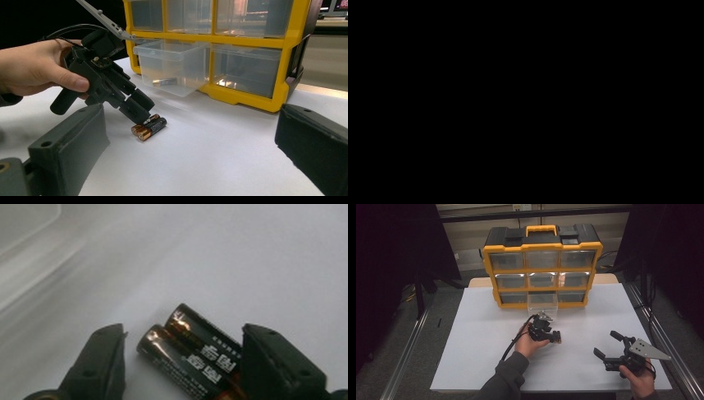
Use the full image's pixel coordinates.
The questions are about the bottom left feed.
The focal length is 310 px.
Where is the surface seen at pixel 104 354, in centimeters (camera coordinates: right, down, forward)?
(-1.9, 1.4, 8.0)

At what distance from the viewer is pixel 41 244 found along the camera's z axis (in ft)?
0.471

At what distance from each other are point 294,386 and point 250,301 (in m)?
0.084

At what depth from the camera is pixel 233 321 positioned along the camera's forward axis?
14.2cm

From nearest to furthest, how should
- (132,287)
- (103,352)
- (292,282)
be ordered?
(103,352)
(132,287)
(292,282)

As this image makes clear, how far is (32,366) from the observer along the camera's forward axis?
4.44 inches

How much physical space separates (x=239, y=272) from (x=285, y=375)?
0.297ft

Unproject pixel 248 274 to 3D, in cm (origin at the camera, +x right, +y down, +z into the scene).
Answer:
(3.7, -1.3, 15.9)

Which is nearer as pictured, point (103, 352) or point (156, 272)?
point (103, 352)

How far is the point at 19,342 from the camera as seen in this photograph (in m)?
0.117

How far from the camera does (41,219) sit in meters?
0.151

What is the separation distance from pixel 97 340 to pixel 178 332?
0.132 feet

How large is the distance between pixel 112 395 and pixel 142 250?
0.296 ft

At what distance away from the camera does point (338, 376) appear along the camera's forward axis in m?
0.138

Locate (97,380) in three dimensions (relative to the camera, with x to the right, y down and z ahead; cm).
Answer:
(-1.7, 1.8, 6.8)

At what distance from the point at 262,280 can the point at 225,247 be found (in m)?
0.026

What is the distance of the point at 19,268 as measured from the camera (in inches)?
5.28

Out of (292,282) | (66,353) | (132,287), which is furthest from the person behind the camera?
(292,282)

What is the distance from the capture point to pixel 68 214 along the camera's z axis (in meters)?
0.156

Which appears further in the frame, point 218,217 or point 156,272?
point 218,217

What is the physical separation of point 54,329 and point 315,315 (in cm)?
12.1

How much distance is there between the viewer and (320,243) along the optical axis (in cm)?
18.1

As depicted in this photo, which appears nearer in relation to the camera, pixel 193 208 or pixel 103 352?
pixel 103 352
